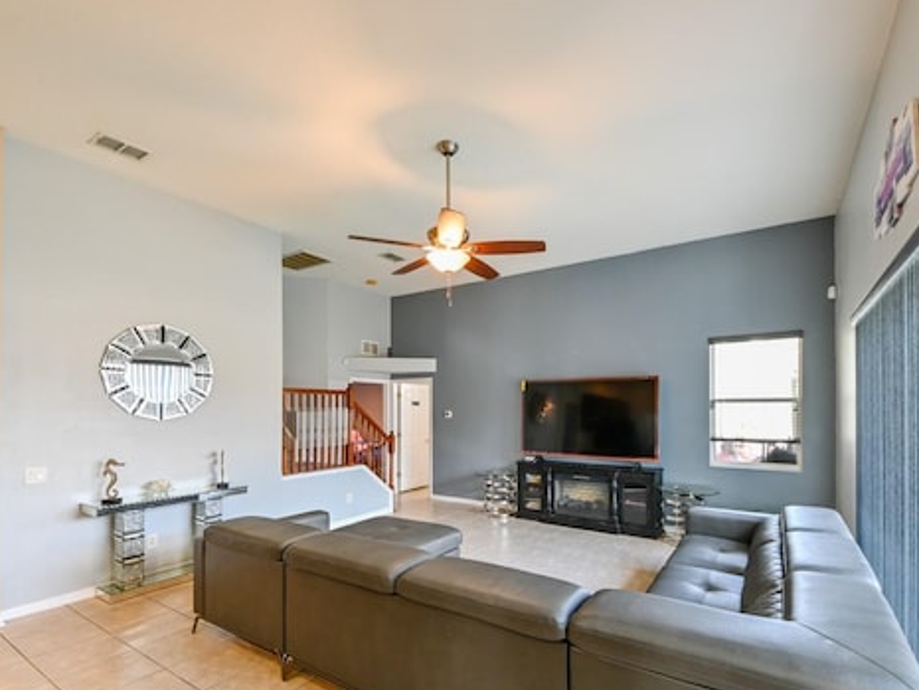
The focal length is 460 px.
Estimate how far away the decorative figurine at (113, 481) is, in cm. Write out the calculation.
Endpoints: (114, 458), (109, 505)
True size ≈ 39.4 cm
Size in pixels = sqrt((114 - 109)^2 + (505 - 458)^2) = 47 px
Distance from the camera = focal length * true size / size in pixels = 460 * 39.4 / 47 = 385.6 cm
